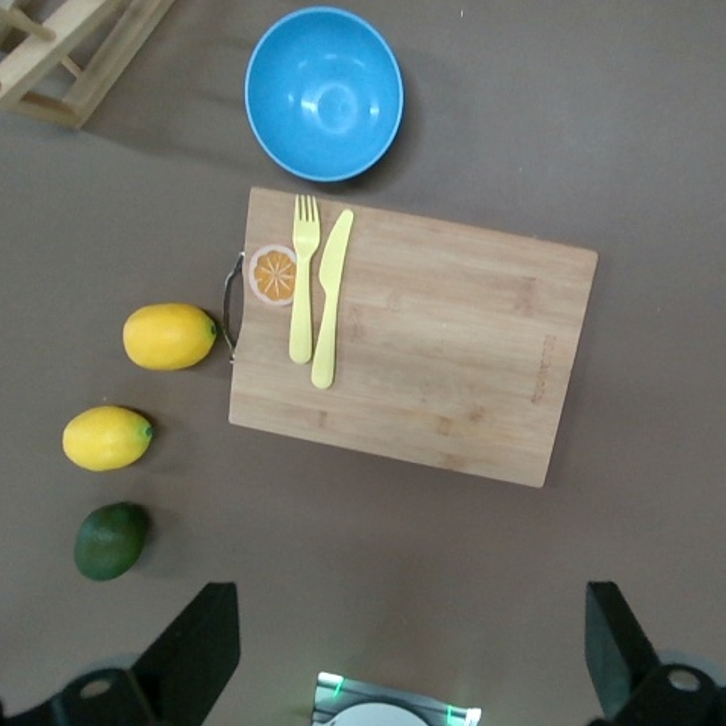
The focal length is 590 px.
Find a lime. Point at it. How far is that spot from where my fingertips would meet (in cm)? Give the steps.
Where the fingertips would meet: pixel (414, 594), depth ≈ 16.4 cm
Lime: pixel (113, 541), depth ≈ 60.1 cm
Forward = object depth - fingertip depth = 60.1 - 16.4 = 43.7 cm
Right of the fingertips ≈ -33.7 cm
Down from the fingertips ≈ 11.2 cm
Distance = √(forward² + right² + down²) = √(43.7² + (-33.7)² + 11.2²) = 56.3 cm
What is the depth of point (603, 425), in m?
0.587
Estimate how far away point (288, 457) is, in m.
0.620
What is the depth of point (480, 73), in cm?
52.3
